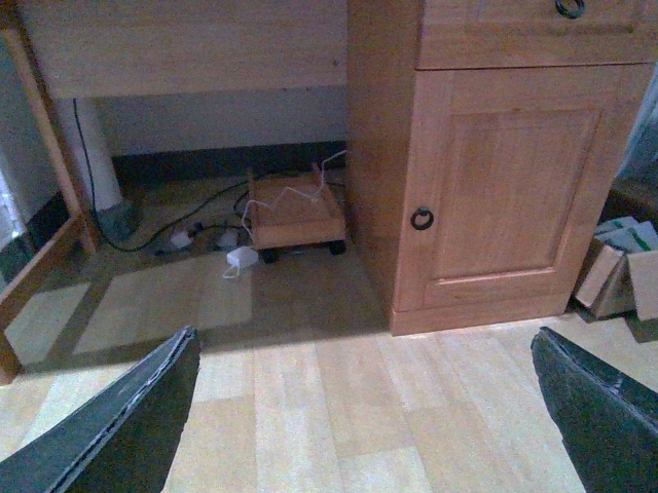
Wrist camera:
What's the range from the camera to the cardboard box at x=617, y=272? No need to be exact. around 33 inches
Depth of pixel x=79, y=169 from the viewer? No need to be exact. around 45 inches
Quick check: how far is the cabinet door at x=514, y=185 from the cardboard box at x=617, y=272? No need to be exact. around 12 inches
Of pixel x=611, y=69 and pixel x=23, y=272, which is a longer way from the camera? pixel x=23, y=272
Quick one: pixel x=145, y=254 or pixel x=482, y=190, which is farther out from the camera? pixel x=145, y=254
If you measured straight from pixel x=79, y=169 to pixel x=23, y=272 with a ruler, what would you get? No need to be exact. around 15 inches
